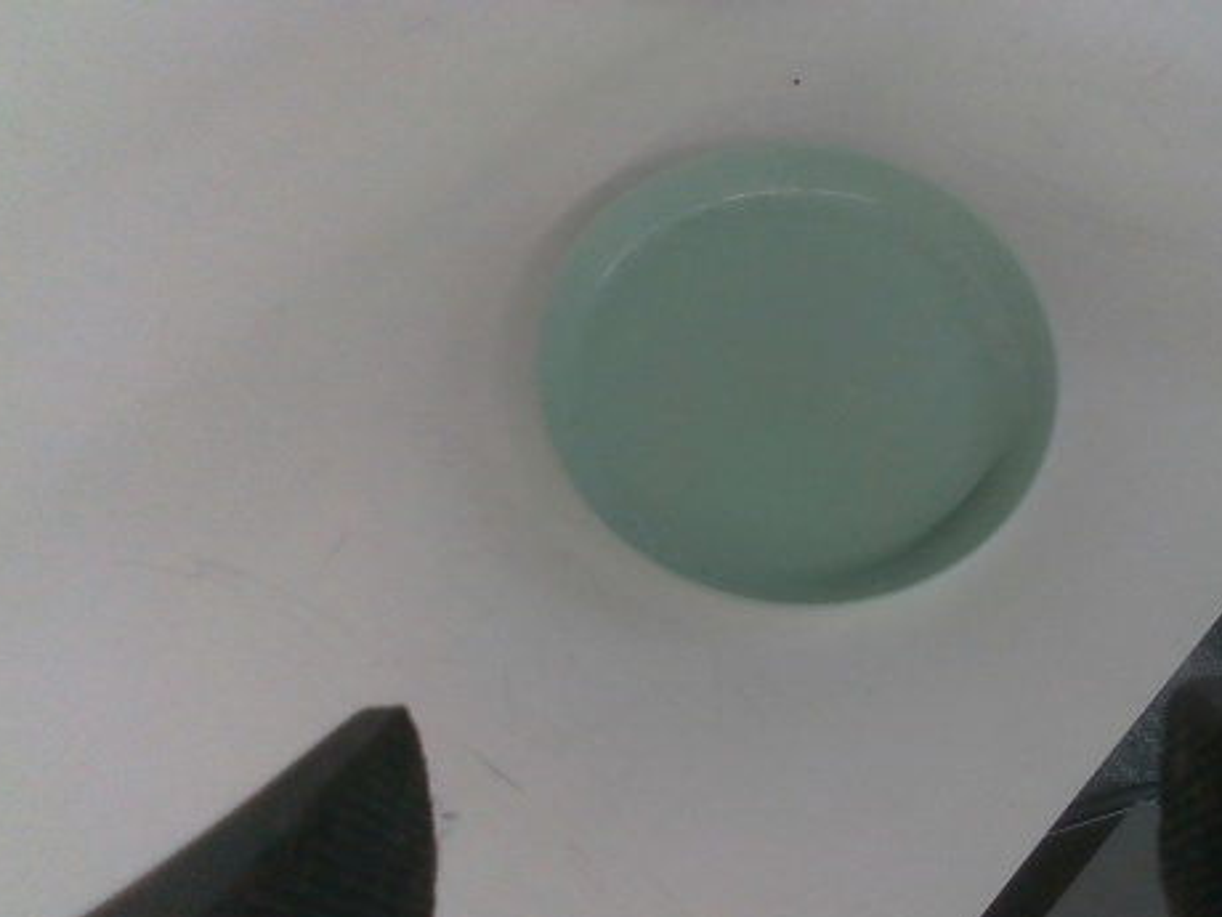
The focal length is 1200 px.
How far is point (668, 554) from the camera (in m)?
0.403
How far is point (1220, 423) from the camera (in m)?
0.452
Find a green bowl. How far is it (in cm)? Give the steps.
Pixel: (798, 349)
Edge pixels: (540, 374), (1053, 374)
Size in pixels = 1053 − 540 = 513 px
Physical size ≈ 18.4 cm
Distance from the camera = focal length × physical size / size in pixels = 1200 × 18.4 / 513 = 43.0 cm
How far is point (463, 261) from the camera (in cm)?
47.2
